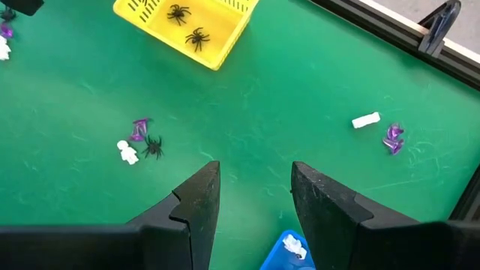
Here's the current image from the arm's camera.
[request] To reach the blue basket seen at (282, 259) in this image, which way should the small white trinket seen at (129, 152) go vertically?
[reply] down
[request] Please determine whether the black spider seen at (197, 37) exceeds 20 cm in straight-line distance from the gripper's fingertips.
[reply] yes
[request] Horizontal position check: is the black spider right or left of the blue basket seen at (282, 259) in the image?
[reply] left
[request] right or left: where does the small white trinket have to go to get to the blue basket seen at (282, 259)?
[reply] right
